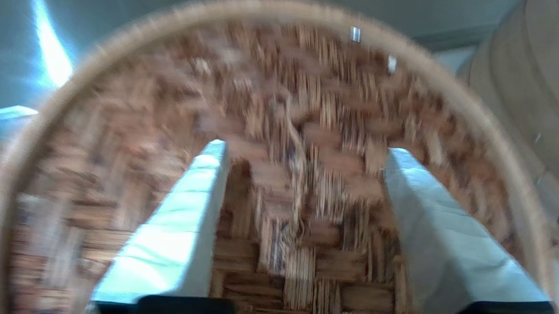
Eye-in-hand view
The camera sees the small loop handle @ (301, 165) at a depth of 17 cm.
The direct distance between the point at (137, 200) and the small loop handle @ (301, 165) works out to 9 cm.
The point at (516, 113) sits 23 cm from the camera.
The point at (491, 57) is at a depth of 25 cm.
